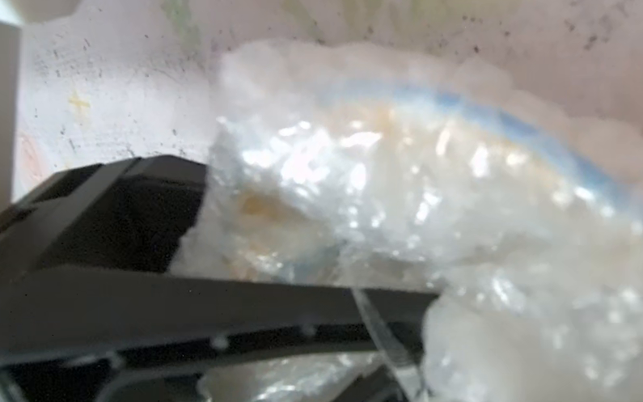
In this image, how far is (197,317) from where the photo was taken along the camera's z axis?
0.326 feet

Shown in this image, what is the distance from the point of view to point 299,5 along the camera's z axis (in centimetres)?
16.9

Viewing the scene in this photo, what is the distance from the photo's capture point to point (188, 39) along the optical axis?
0.226 metres

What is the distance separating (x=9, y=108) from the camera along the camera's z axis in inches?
5.12

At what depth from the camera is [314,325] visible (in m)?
0.111

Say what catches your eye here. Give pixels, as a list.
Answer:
- bowl (640,315)

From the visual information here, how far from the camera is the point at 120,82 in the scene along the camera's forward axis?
29.0 cm

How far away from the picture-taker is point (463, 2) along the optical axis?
0.124 m

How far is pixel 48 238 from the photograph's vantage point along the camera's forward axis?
0.125 metres
